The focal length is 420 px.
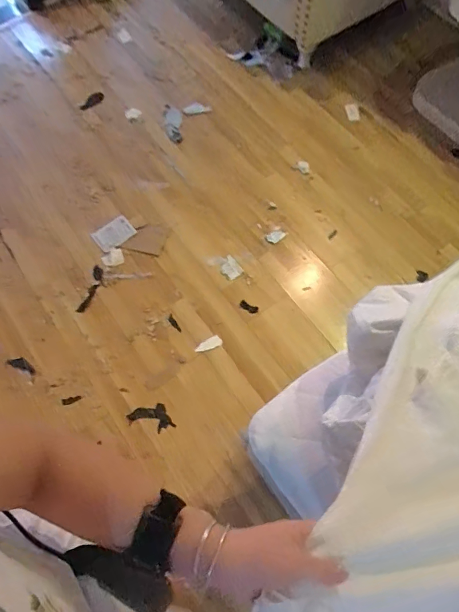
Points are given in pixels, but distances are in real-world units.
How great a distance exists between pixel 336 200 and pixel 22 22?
148.0cm

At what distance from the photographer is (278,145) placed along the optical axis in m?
2.094

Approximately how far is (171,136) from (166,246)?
0.620m

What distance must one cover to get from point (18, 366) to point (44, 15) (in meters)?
1.525

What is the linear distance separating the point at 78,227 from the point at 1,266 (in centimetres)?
32.6

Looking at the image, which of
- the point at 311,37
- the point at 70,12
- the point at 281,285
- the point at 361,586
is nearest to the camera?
the point at 361,586

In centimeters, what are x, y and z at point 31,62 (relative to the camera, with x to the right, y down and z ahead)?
(-80.7, -96.7, 188.4)

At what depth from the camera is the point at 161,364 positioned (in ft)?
5.000

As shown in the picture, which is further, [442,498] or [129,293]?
[129,293]

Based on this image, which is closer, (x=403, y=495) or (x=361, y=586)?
(x=361, y=586)

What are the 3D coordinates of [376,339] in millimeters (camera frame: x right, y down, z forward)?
(279, 70, 797)

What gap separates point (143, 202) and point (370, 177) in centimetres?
101.4

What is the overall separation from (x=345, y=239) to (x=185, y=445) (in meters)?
1.104

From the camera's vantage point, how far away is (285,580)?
0.343 meters

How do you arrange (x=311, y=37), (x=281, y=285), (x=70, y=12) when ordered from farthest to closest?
(x=311, y=37) → (x=70, y=12) → (x=281, y=285)

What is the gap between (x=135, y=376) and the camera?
150.0 cm

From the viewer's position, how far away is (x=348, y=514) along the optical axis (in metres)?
0.386

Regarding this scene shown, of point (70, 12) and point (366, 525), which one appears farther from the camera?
point (70, 12)

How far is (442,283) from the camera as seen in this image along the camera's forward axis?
84.4 centimetres

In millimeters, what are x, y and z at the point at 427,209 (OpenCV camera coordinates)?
(842, -391, 1880)

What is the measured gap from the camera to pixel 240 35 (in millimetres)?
2282

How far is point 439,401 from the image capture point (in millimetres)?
558

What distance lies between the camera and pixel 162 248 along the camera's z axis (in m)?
1.751
